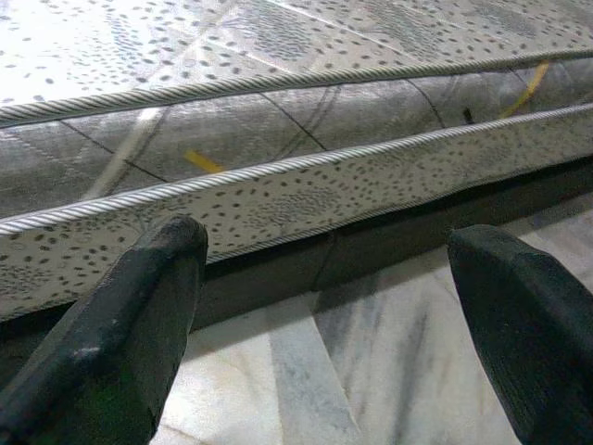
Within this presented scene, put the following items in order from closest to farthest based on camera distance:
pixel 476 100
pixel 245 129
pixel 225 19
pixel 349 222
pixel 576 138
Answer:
pixel 245 129 < pixel 225 19 < pixel 476 100 < pixel 349 222 < pixel 576 138

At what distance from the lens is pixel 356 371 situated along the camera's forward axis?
62.4 centimetres

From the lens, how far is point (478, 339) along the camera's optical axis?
8.7 cm

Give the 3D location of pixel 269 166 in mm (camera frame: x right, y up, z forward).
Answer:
(-24, 45, 331)

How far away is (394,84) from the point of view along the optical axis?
35.4 centimetres

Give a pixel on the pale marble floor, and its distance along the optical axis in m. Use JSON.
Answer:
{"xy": [371, 372], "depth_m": 0.629}

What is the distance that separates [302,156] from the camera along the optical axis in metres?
0.346

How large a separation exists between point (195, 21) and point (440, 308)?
2.077 feet

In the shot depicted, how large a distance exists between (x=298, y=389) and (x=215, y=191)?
39.5cm

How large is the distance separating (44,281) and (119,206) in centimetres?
11.4

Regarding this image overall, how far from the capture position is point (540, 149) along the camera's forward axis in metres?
0.565

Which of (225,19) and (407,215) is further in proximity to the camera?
(407,215)

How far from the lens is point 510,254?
0.075m

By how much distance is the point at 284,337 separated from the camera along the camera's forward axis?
62.9cm

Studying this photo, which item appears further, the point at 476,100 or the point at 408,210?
the point at 408,210

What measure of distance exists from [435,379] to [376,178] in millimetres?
418

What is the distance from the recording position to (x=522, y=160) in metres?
0.573

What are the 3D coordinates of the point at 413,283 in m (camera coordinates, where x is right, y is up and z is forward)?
(0.229, -0.128, 0.738)
